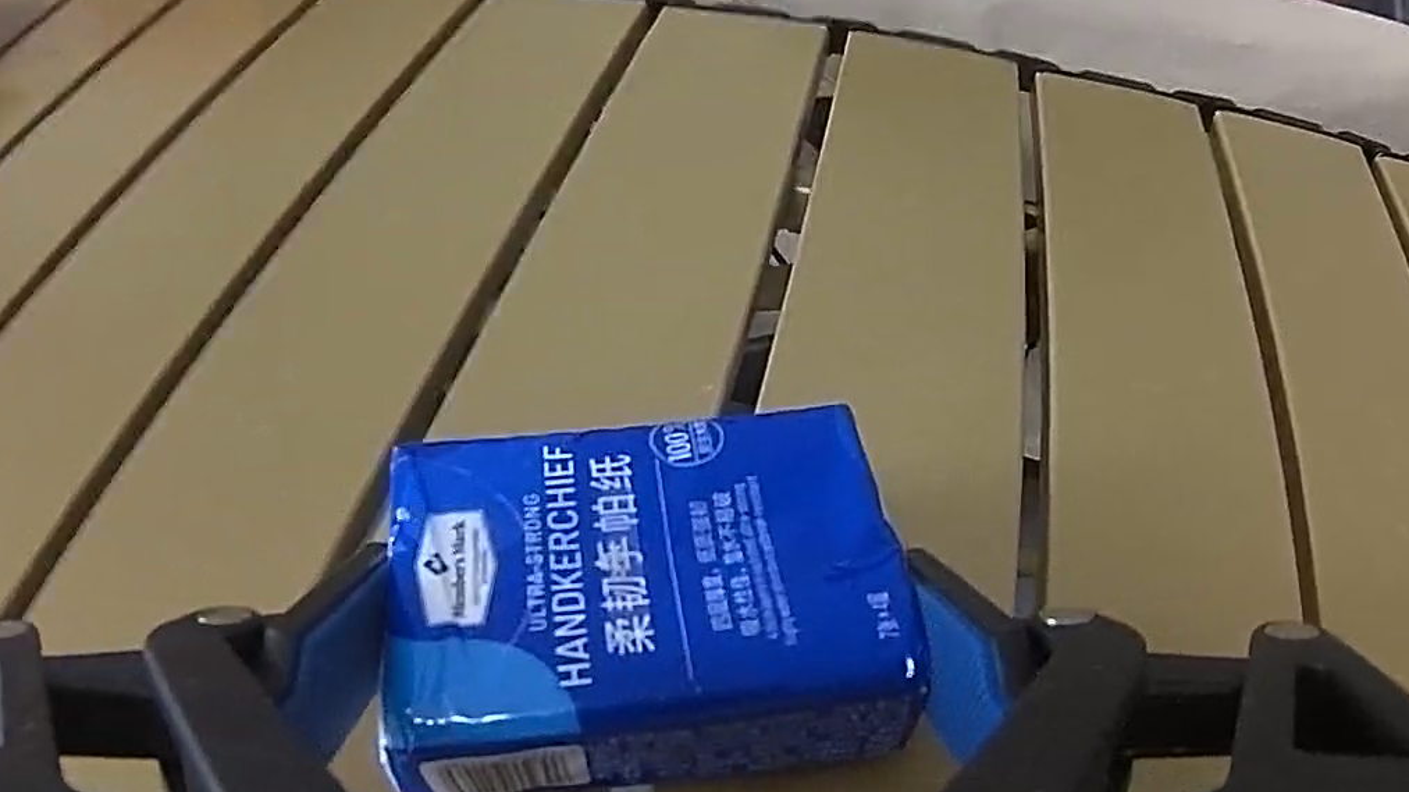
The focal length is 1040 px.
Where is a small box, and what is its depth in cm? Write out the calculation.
Location: (644, 602)
Edges: (390, 627), (910, 579)
Size in pixels = sqrt((910 - 390)^2 + (627 - 579)^2) = 522 px
Physical size: about 6.9 cm
Distance = focal length * physical size / size in pixels = 1040 * 6.9 / 522 = 13.7 cm
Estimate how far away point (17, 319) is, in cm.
22.6
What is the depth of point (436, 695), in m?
0.122
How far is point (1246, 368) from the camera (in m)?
0.210
